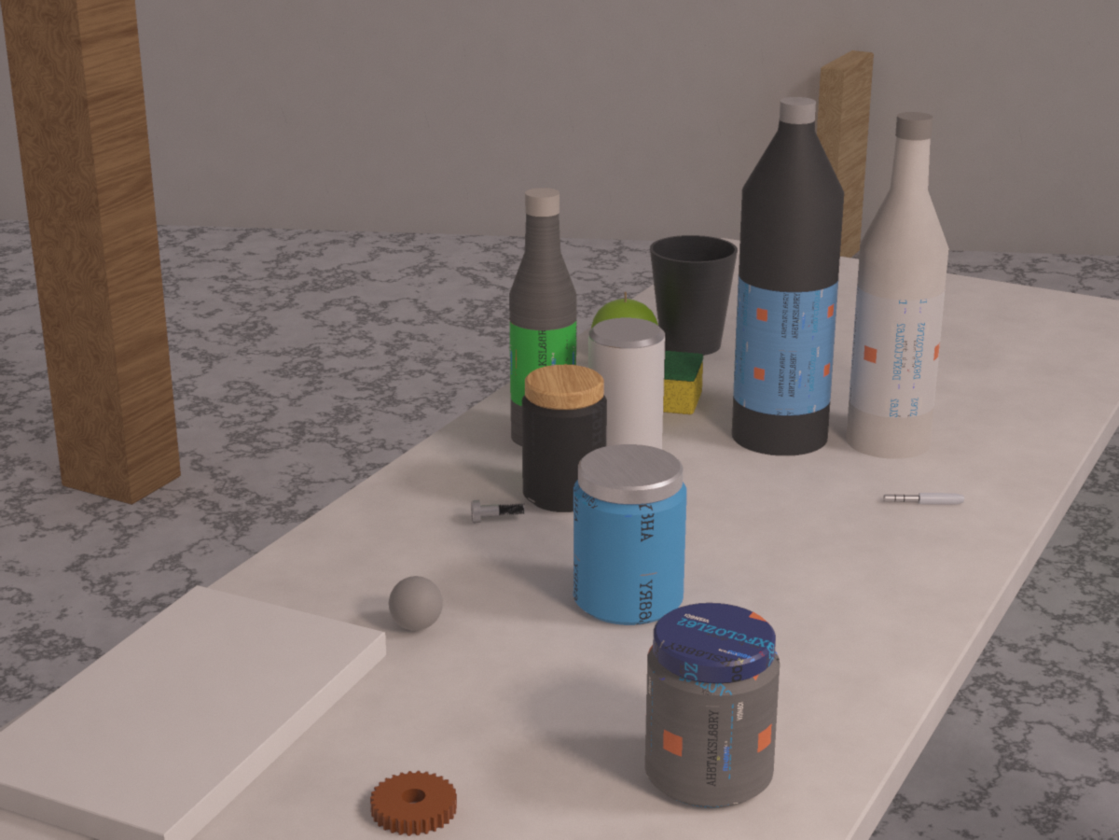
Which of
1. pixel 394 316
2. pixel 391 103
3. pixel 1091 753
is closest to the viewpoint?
pixel 1091 753

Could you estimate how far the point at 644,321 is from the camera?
1.535 meters

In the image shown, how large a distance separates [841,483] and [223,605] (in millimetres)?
549

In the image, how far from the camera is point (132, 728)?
44.74 inches

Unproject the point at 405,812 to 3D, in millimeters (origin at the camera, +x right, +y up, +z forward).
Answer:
(-94, -240, 1070)

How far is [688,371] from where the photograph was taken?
1.647 meters

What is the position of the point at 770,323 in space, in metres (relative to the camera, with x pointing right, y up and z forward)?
(0.184, 0.084, 1.521)

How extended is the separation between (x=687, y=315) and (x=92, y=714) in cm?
81.1

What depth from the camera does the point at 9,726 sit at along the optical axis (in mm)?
1138

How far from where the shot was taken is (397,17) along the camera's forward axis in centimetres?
456.8

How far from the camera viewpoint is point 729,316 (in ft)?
6.219

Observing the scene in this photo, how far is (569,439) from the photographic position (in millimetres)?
1432

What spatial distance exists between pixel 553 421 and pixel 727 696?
1.388 feet

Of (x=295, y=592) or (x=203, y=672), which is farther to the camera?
(x=295, y=592)

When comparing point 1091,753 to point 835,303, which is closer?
point 835,303

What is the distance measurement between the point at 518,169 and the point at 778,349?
3.241m

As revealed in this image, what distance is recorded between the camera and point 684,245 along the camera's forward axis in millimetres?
1816
